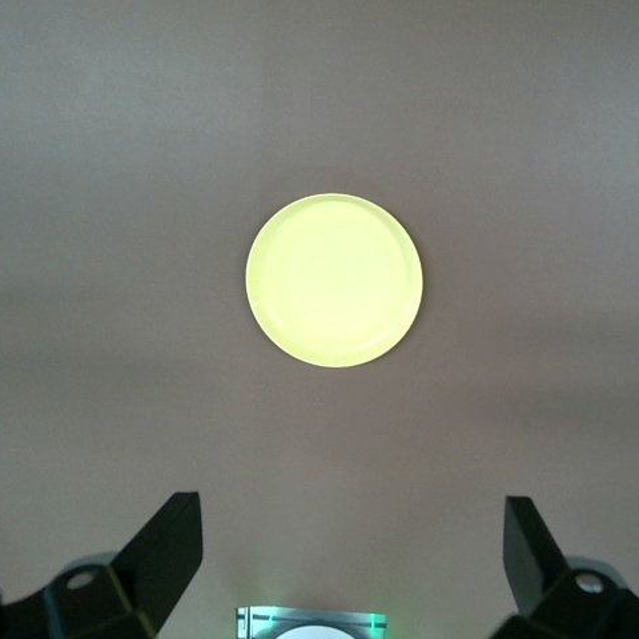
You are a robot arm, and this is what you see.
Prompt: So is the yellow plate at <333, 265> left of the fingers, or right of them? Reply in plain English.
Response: The answer is left.

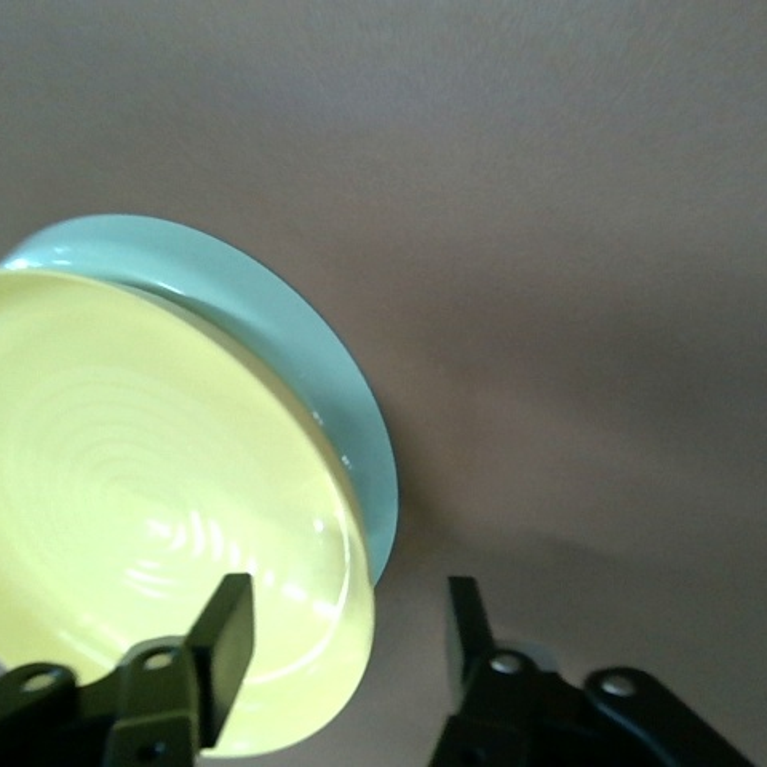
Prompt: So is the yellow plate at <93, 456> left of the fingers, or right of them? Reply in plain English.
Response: The answer is left.

